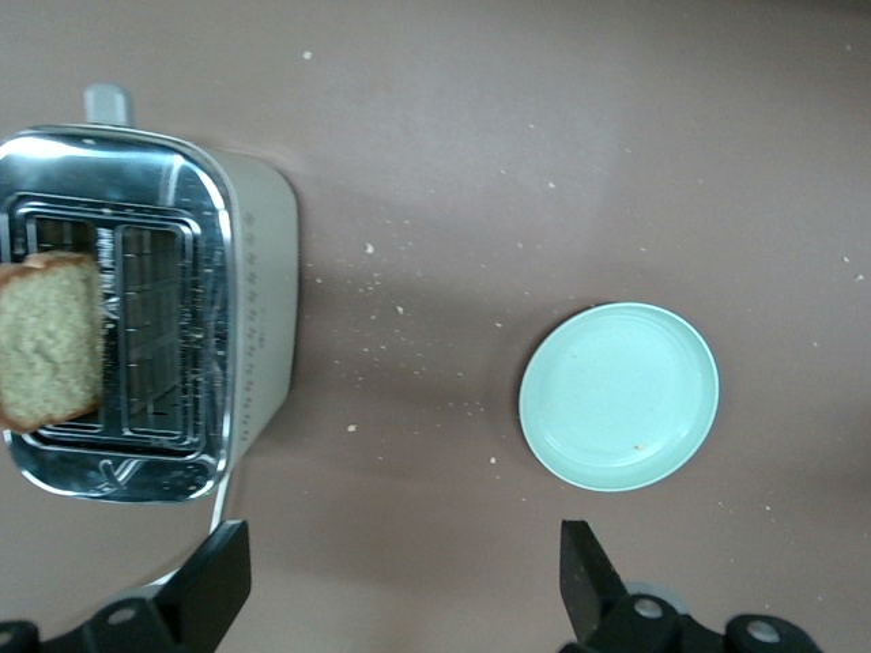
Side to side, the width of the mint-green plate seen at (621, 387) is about 19.7 cm.
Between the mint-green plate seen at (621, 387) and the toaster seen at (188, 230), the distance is 41.6 cm.
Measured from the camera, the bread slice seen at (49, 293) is 31.3 cm away.
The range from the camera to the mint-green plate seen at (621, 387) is 53.4 cm.
